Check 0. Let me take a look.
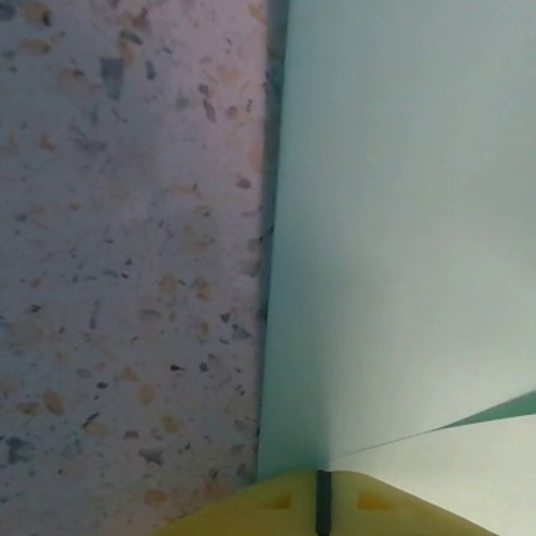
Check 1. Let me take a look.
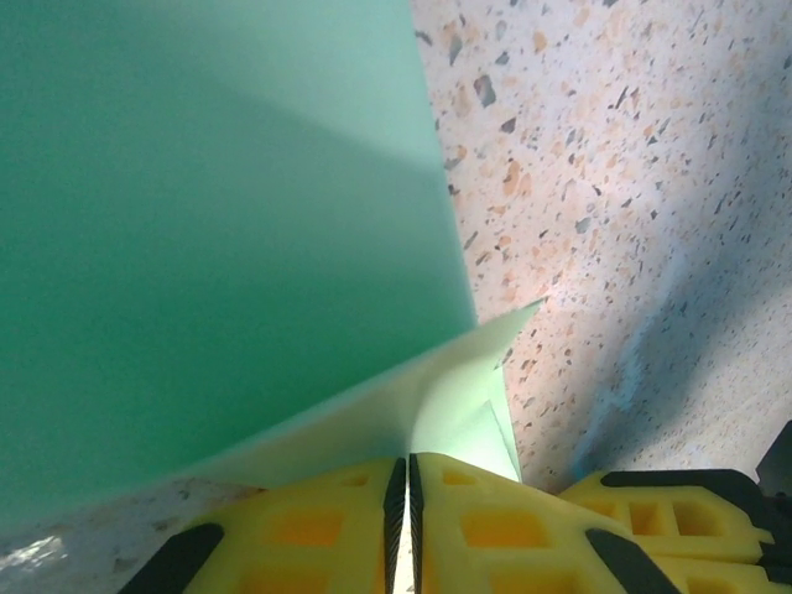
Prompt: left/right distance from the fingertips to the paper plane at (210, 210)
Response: left by 0.02 m

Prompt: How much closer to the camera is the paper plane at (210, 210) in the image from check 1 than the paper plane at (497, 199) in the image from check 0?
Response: 0.04 m

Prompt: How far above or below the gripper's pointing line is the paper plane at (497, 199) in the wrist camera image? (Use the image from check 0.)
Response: up by 0.04 m

